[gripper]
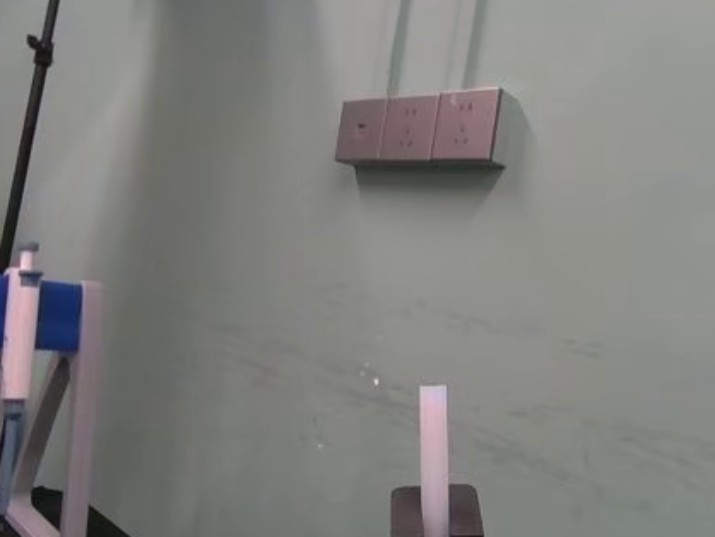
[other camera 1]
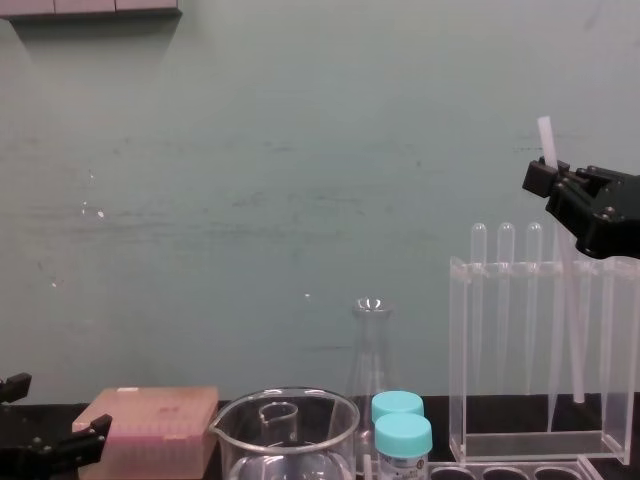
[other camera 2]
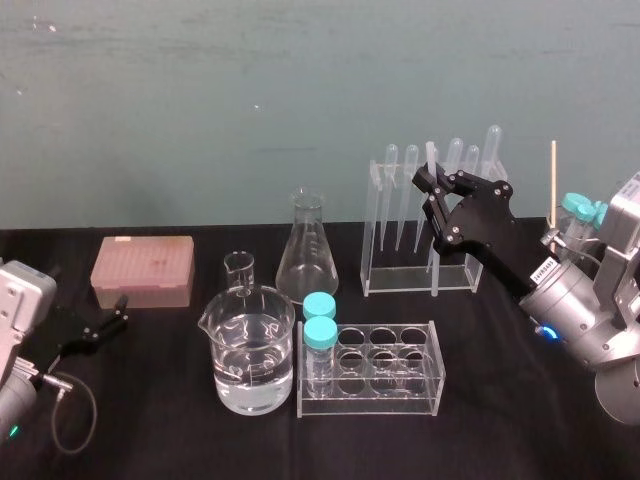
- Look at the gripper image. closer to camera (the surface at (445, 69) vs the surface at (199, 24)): surface at (445, 69)
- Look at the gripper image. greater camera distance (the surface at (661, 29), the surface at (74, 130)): surface at (74, 130)
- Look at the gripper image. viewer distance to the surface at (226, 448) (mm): 1104
